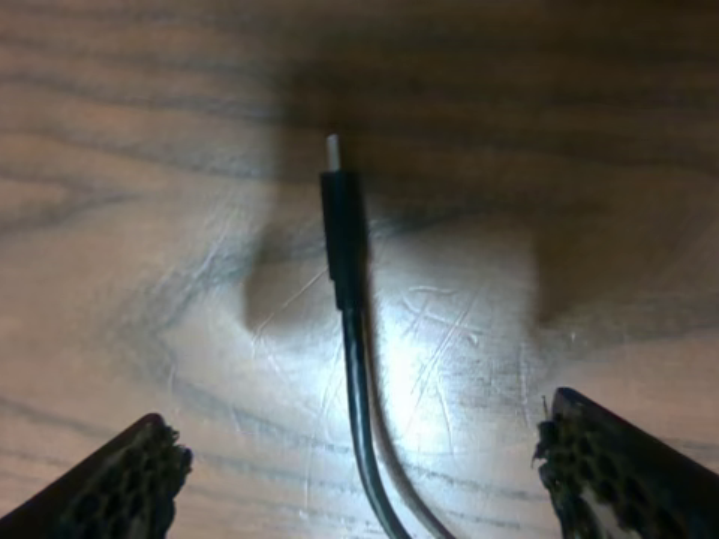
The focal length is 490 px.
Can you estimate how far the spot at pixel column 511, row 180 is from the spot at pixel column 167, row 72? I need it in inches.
2.9in.
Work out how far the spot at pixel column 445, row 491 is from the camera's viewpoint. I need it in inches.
5.1in.
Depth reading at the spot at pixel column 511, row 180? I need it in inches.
3.9in.
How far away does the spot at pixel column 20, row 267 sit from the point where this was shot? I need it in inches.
4.7in.
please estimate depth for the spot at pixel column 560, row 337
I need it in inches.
4.3in.
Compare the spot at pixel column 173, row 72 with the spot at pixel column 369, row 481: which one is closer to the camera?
The spot at pixel column 173, row 72.
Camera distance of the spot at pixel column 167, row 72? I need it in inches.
3.9in.
